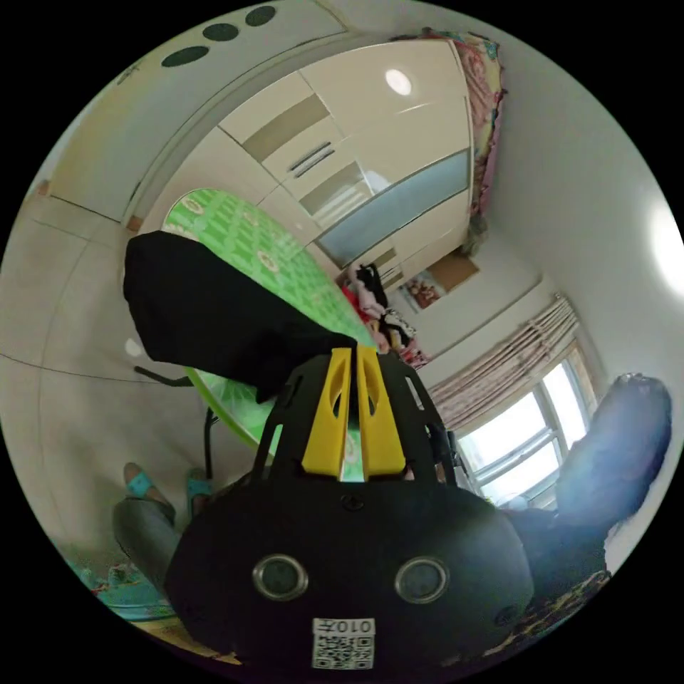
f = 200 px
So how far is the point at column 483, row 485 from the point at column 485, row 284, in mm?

approximately 3111 millimetres

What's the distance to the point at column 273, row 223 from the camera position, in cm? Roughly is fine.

approximately 88 centimetres

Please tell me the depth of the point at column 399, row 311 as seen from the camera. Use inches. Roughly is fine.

approximately 119 inches

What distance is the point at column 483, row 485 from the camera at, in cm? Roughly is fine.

approximately 223 centimetres

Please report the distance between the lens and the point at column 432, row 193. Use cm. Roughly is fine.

approximately 144 centimetres

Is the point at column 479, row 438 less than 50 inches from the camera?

no

